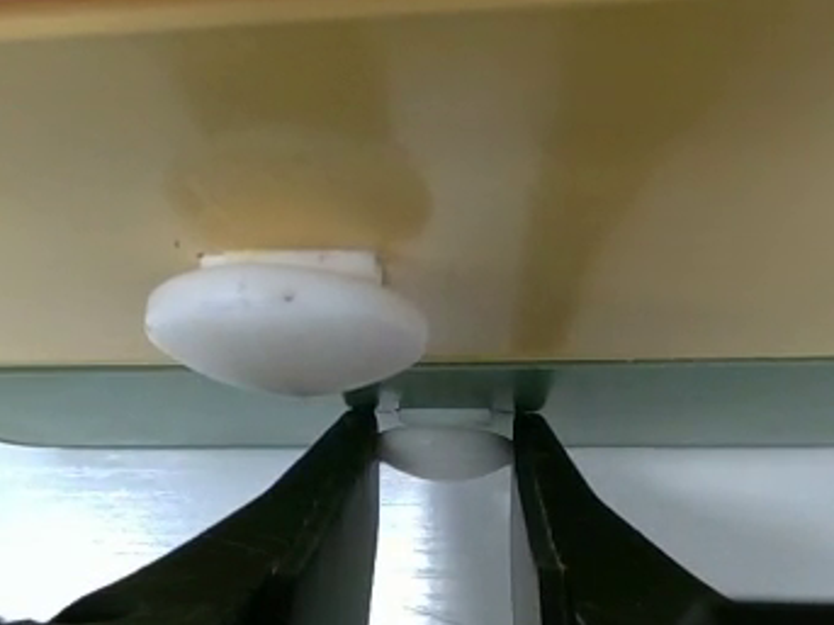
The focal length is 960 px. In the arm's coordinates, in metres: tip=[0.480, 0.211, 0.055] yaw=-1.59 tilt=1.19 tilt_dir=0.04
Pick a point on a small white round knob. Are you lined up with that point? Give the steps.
Small white round knob: pixel (448, 446)
Going straight down, the gripper lands at: (443, 438)
Error right in the image ≈ 0.003 m
Error up in the image ≈ -0.002 m
Image right, in the arm's axes = (cos(yaw), sin(yaw)) = (cos(-1.59), sin(-1.59)) = (-0.019, -1.000)
Image up, in the arm's axes = (-sin(yaw), cos(yaw)) = (1.000, -0.019)
Move = error right × image right + error up × image up = 0.003 × (-0.019, -1.000) + (-0.002) × (1.000, -0.019) = (-0.002, -0.003) m
Goal = tip + move = (0.480, 0.211) + (-0.002, -0.003) = (0.478, 0.208) m
Length of the move = √((-0.002)² + (-0.003)²) = 0.004 m
Lined up (within 0.02 m)? 0.004 < 0.02, so yes
